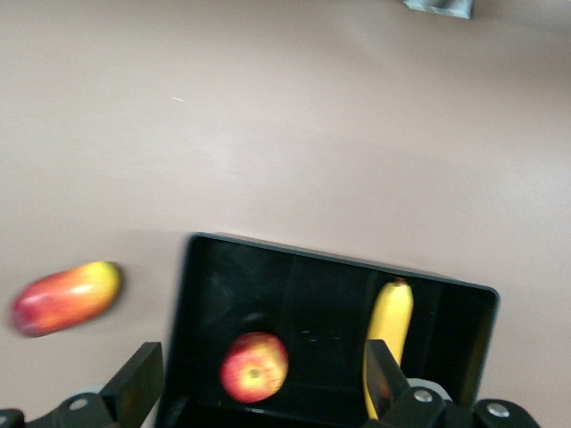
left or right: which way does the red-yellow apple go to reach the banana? Right.
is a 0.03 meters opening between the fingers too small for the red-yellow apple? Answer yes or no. Yes.
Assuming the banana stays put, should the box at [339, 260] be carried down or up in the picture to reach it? Down.
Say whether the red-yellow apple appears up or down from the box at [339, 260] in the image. Down.
